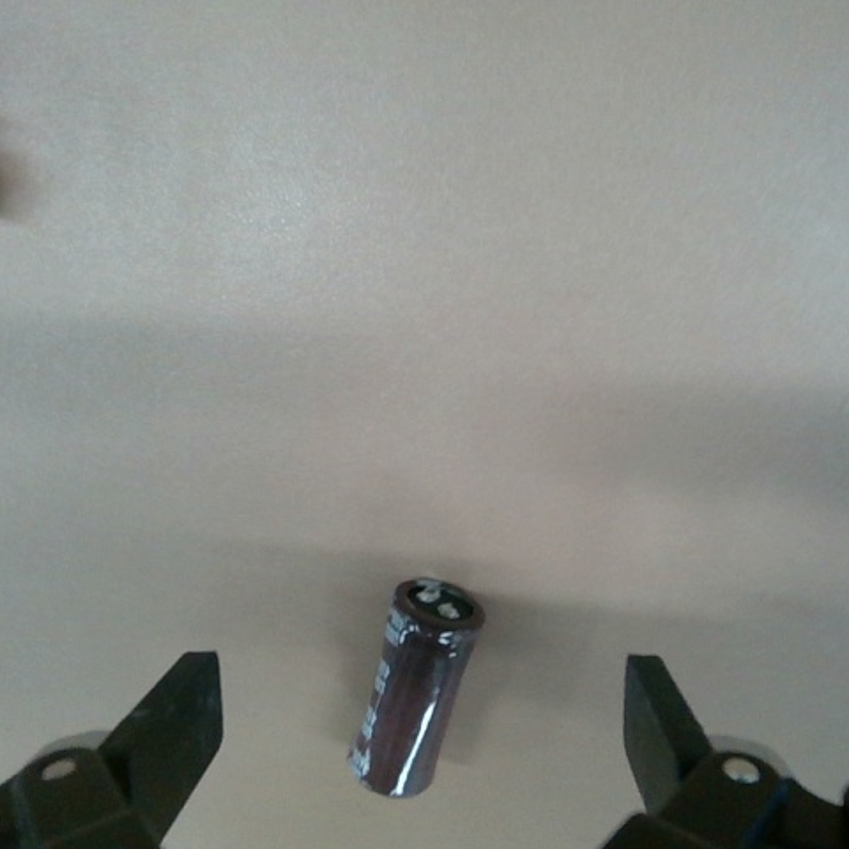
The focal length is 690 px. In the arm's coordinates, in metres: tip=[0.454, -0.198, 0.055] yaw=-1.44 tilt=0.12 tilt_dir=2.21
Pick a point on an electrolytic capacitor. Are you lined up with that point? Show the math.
Electrolytic capacitor: at (413, 688)
Going straight down, the gripper lands at: (443, 625)
Gap right in the picture ≈ -0.010 m
Gap up in the picture ≈ -0.019 m
Picture right, in the arm's axes = (cos(yaw), sin(yaw)) = (cos(-1.44), sin(-1.44)) = (0.130, -0.991)
Picture up, in the arm's axes = (-sin(yaw), cos(yaw)) = (0.991, 0.130)
Move = gap right × picture right + gap up × picture up = -0.010 × (0.130, -0.991) + (-0.019) × (0.991, 0.130) = (-0.020, 0.007) m
Target = tip + move = (0.454, -0.198) + (-0.020, 0.007) = (0.434, -0.191) m
Length of the move = √((-0.020)² + 0.007²) = 0.021 m
Lined up (within 0.02 m)? 0.021 ≥ 0.02, so no
